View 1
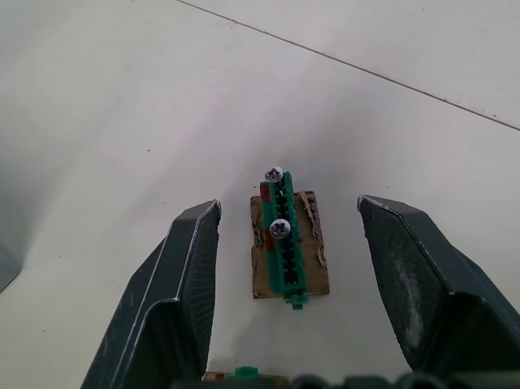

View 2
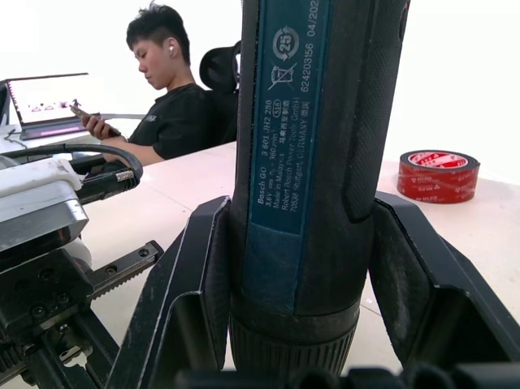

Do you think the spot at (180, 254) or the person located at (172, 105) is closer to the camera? the spot at (180, 254)
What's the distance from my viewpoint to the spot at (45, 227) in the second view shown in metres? 0.097 m
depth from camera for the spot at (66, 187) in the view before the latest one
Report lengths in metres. 0.146 m
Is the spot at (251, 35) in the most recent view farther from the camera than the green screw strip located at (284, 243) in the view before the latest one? no
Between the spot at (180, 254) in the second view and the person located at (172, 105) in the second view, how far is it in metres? 0.932 m
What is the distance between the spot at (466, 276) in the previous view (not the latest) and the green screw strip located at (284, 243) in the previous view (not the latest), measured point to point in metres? 0.055 m
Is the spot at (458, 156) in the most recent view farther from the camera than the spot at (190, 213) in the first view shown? yes
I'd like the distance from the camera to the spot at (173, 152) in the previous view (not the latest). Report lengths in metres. 0.149 m
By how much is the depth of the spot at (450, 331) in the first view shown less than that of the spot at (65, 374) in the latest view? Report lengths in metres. 0.081 m
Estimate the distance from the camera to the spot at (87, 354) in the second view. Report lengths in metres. 0.153 m
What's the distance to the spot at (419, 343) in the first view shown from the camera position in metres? 0.066 m
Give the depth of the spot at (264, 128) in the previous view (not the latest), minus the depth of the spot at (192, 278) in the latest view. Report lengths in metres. 0.091 m
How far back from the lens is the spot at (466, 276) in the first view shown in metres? 0.060 m
